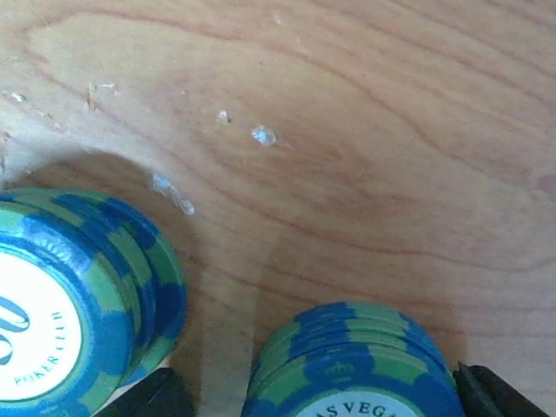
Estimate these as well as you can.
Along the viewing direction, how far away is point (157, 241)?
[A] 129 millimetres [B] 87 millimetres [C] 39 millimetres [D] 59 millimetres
[B] 87 millimetres
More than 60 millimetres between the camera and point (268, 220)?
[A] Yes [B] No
[A] Yes
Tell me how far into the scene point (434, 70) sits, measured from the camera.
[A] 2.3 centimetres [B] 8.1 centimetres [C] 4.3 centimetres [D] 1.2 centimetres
[B] 8.1 centimetres
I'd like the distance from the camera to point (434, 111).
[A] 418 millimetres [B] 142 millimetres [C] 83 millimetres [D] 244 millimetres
[C] 83 millimetres
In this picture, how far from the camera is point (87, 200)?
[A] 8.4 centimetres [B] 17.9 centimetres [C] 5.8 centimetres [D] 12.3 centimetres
[A] 8.4 centimetres
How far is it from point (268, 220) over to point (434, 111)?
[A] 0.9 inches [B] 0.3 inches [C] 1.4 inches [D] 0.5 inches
[C] 1.4 inches
